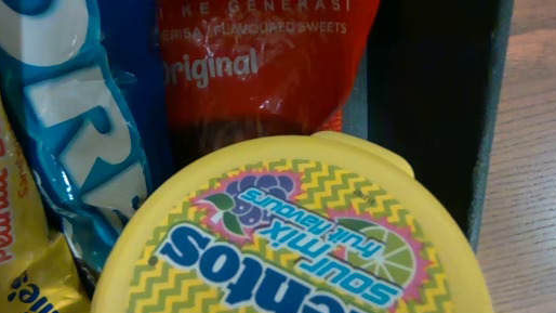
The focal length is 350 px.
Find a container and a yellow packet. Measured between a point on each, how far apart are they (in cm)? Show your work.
Container: pixel (317, 294), depth ≈ 5.9 cm
Yellow packet: pixel (14, 303), depth ≈ 7.6 cm
Difference in the image plane ≈ 6.5 cm
Depth difference = 7.6 − 5.9 = 1.7 cm
Straight-line distance = √(difference in the image plane² + depth difference²) = √(6.5² + 1.7²) = 6.7 cm
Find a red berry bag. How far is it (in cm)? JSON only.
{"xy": [264, 54], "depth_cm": 9.8}
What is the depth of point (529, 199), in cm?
19.3
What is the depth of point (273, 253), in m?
0.062
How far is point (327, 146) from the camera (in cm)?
7.2
